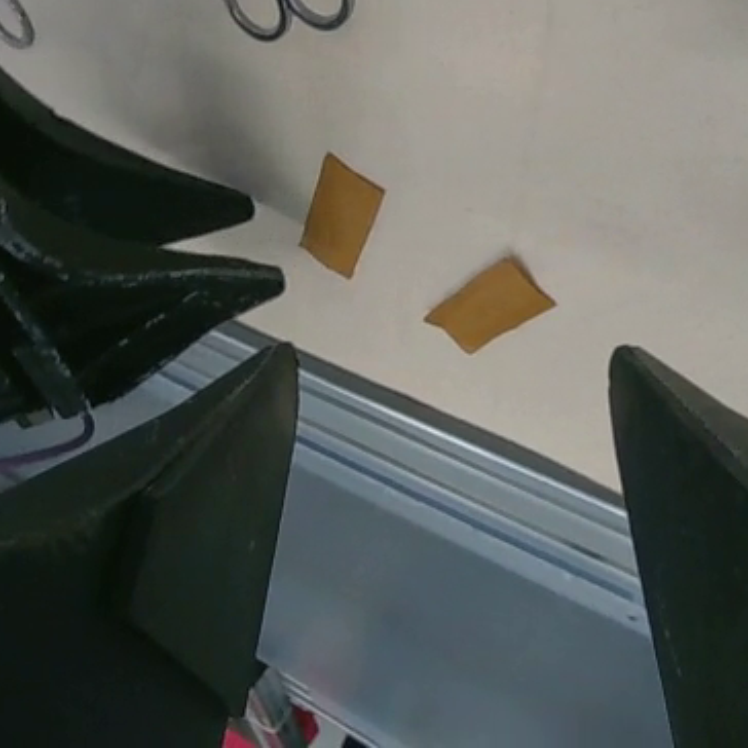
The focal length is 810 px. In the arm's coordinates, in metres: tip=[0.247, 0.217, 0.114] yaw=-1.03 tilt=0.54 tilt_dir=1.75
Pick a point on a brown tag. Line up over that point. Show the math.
Brown tag: pixel (500, 296)
Where the gripper would land: (642, 120)
Error right in the picture ≈ -0.042 m
Error up in the picture ≈ -0.083 m
Picture right, in the arm's axes = (cos(yaw), sin(yaw)) = (cos(-1.03), sin(-1.03)) = (0.515, -0.857)
Picture up, in the arm's axes = (-sin(yaw), cos(yaw)) = (0.857, 0.515)
Move = error right * picture right + error up * picture up = -0.042 * (0.515, -0.857) + (-0.083) * (0.857, 0.515) = (-0.093, -0.007) m
Target = tip + move = (0.247, 0.217) + (-0.093, -0.007) = (0.154, 0.210) m
Length of the move = sqrt((-0.093)^2 + (-0.007)^2) = 0.093 m
Lined up before the move (within 0.02 m)? 0.093 >= 0.02, so no
